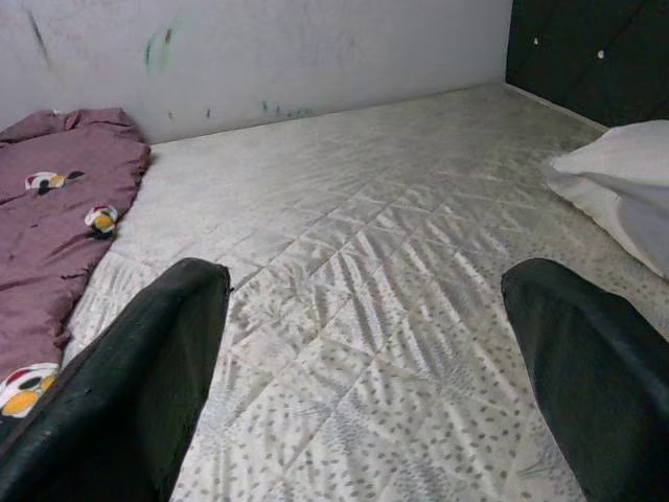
Which has more distance from the camera: pixel (423, 383) or pixel (376, 134)? Format: JSON
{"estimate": "pixel (376, 134)"}

how far apart pixel (55, 51) and pixel (97, 301)
I need it in cm. Format: JSON
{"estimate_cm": 87.3}

For this image, determine the depth of pixel (332, 482). I need it in cm. Format: JSON
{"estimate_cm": 44.7}

In this picture, how far from the camera is pixel (97, 301), in cm? Format: JSON
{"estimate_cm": 74.2}

